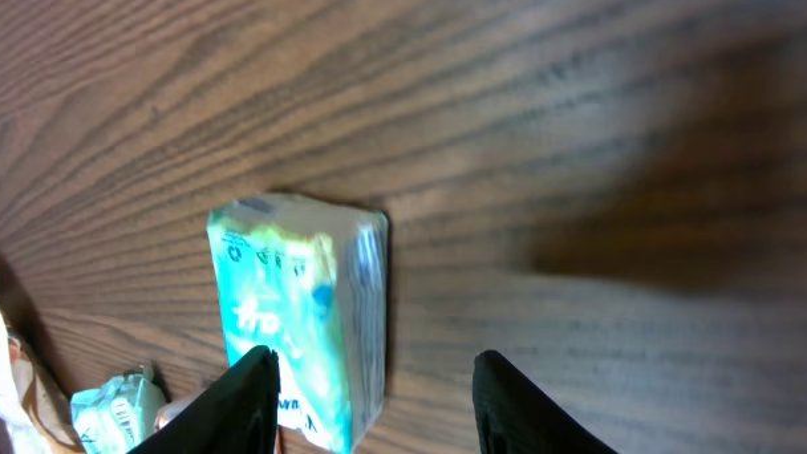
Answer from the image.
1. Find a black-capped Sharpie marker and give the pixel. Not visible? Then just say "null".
null
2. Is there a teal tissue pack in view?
yes
